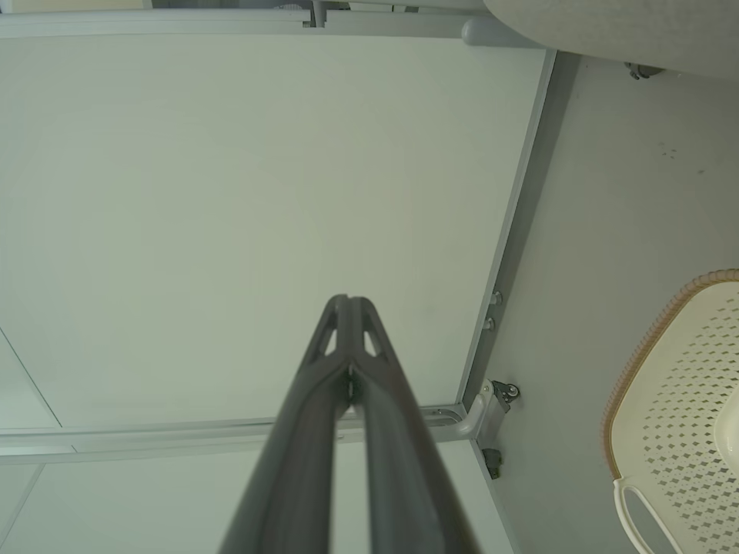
The distance between the lens and the spot at pixel column 366, row 73 is 65.1 centimetres.
Looking through the camera, the spot at pixel column 516, row 465 is about 98.4 centimetres away.
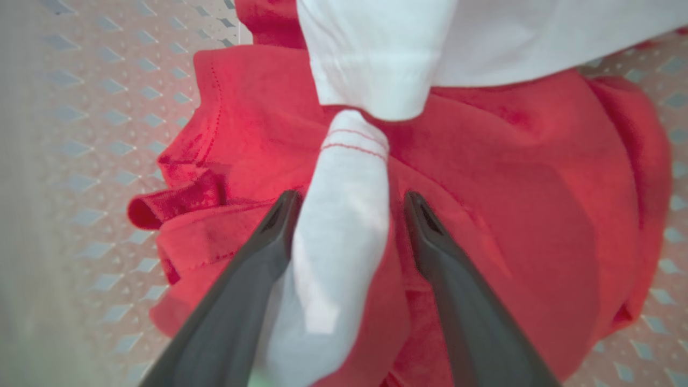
The distance between the lens and the spot at pixel column 583, row 135 is 9.5 centimetres.
Looking through the camera, the spot at pixel column 62, row 37 is about 8.2 centimetres away.
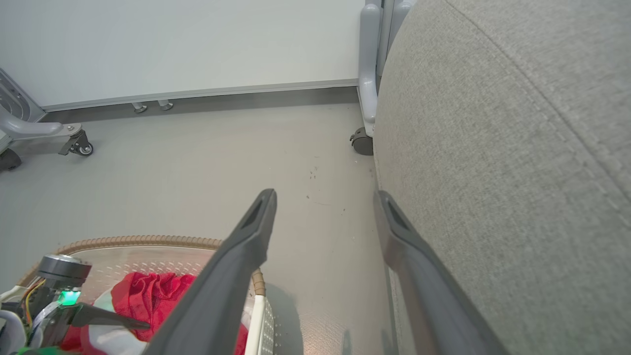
The distance between the lens and the spot at pixel column 440, row 73 is 17.6 centimetres.
Looking through the camera, the spot at pixel column 417, row 292 is about 6.7 centimetres away.
